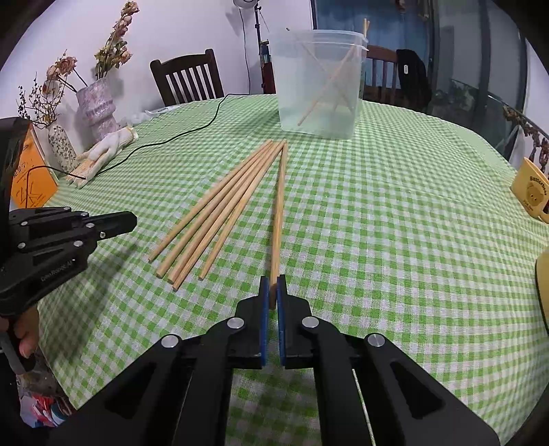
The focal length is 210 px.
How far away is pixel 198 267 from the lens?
16.4cm

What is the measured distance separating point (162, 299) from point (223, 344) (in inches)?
4.18

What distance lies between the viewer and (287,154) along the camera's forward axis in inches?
10.89

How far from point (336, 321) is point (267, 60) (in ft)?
5.74

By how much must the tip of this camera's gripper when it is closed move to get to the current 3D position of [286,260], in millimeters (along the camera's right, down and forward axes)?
(10, -11, 33)

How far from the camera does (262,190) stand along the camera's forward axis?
22.5 centimetres

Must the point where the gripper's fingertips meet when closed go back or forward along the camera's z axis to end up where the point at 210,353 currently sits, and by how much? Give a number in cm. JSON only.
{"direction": "back", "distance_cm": 6.8}

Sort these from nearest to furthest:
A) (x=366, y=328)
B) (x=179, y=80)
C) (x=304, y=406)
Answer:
(x=304, y=406), (x=366, y=328), (x=179, y=80)

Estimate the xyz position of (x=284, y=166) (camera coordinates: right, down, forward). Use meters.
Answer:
(0.015, -0.075, 0.251)

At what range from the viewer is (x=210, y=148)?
319 mm

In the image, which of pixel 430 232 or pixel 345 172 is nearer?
pixel 430 232

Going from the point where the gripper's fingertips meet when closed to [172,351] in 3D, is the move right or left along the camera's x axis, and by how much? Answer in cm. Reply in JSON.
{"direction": "left", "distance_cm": 3.6}

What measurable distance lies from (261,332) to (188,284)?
9.9 centimetres

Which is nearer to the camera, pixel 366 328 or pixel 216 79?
pixel 366 328

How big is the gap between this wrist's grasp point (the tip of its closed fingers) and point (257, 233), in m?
0.07

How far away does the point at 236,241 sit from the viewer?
0.18 metres

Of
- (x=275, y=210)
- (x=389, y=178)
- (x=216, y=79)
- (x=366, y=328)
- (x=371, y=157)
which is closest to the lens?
(x=366, y=328)

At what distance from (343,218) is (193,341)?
0.16 metres

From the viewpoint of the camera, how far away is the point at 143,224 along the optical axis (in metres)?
0.21

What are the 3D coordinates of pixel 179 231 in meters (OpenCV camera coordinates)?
(-0.090, 0.004, 0.193)

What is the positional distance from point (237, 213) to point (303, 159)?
123 millimetres

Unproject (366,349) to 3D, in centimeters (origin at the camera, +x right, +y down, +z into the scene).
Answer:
(3.4, 4.4, 6.1)

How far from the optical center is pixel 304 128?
32.4 cm

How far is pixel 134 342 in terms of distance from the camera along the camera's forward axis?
0.387ft

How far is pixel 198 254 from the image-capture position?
172 millimetres

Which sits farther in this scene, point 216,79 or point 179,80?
point 216,79

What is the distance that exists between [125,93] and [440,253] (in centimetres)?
111.5
